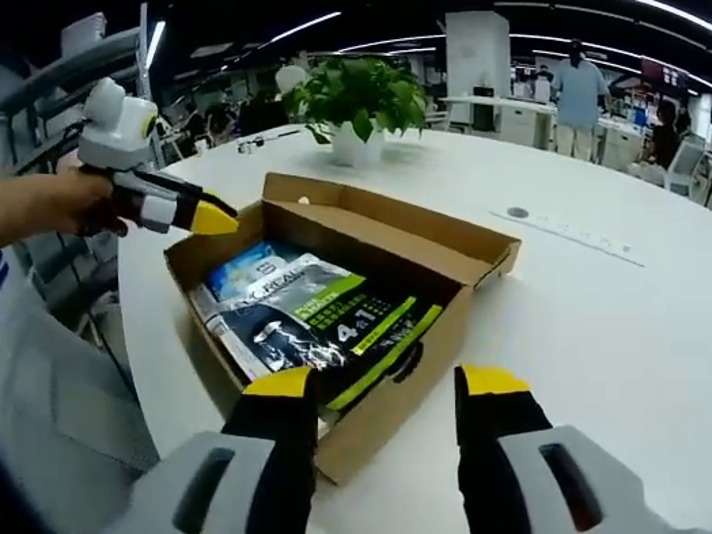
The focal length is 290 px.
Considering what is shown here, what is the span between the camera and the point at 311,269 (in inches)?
10.97

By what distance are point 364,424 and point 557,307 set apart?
0.252 metres

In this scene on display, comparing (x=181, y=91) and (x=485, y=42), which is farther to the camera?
(x=181, y=91)

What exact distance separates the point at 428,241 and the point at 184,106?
6610 millimetres

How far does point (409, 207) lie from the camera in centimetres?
38.6

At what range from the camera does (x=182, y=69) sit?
4.368 metres

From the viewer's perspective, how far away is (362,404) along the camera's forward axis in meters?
0.134

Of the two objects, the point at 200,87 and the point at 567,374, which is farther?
the point at 200,87

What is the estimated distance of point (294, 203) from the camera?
0.394 m

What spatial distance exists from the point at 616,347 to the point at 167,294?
0.580 metres

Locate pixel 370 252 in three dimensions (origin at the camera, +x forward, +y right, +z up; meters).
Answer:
(0.251, 0.012, 0.013)

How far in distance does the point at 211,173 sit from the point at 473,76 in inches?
210.47

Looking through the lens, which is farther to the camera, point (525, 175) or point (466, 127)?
point (466, 127)

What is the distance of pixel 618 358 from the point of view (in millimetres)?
187

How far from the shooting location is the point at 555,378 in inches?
7.80

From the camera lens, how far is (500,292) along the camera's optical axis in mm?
297

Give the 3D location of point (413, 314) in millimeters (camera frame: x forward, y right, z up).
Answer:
(210, 43, -36)

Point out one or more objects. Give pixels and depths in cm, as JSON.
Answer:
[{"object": "small dark cut-out", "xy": [404, 360], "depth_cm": 15.7}]
